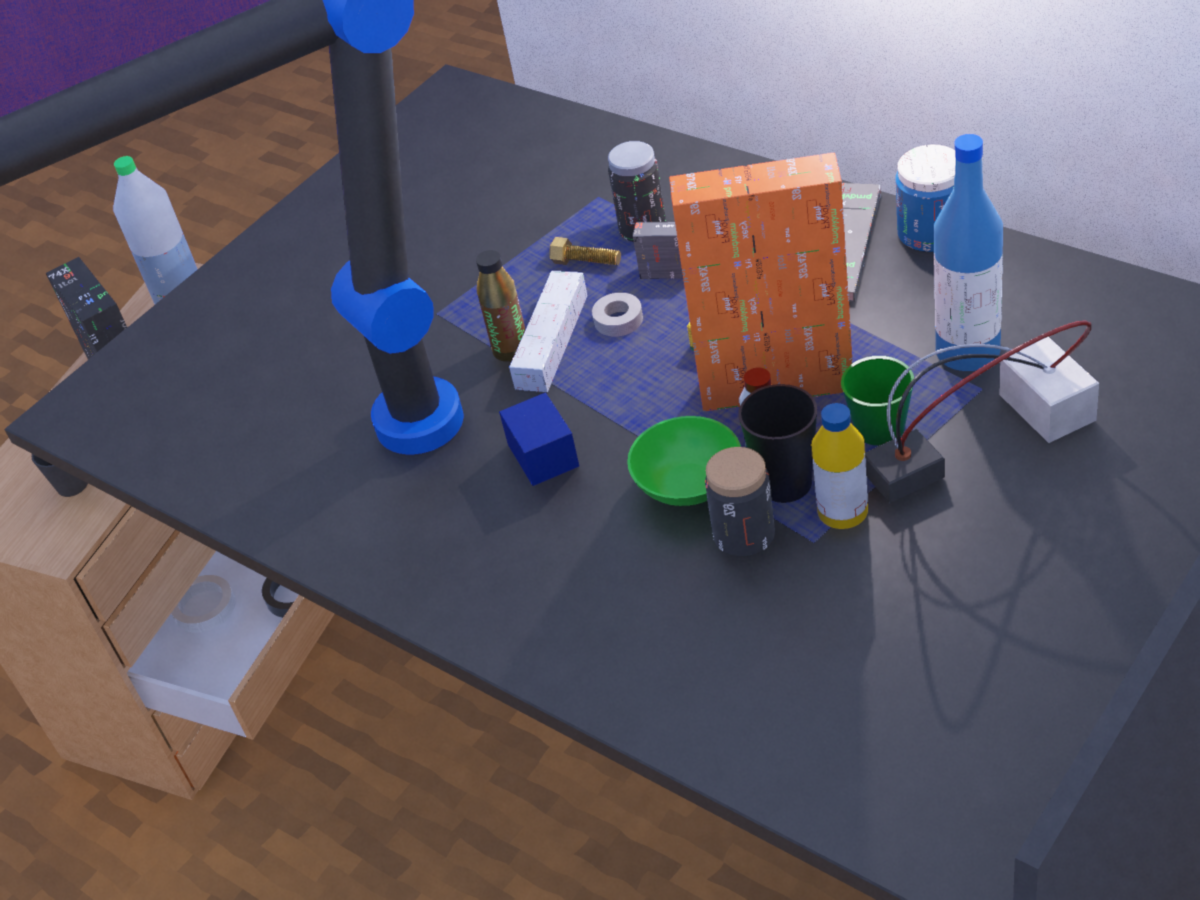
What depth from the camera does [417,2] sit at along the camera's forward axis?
15.328 ft

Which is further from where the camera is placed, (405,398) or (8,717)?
(8,717)

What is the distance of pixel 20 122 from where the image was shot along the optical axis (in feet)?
5.66

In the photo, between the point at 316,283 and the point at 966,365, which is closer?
the point at 966,365

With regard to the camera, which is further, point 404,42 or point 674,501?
point 404,42

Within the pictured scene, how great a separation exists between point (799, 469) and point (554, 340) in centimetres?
39.4

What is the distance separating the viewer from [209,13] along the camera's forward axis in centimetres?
456.9

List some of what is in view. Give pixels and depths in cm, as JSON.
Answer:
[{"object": "box", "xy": [765, 275], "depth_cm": 188.8}, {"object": "cup", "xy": [786, 452], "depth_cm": 184.0}]

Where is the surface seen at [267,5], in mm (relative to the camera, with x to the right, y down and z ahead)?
(-333, -446, 1710)

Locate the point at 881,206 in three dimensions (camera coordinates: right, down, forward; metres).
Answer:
(0.372, -0.322, 2.256)

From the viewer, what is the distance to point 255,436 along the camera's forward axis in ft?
6.96

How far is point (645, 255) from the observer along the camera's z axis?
2.19 meters

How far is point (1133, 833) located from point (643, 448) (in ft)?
2.21

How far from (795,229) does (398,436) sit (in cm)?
53.9

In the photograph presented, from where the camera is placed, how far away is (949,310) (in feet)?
6.43

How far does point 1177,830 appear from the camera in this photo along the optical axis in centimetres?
185.3

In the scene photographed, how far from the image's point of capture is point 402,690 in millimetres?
2999

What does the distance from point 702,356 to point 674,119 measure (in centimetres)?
80.8
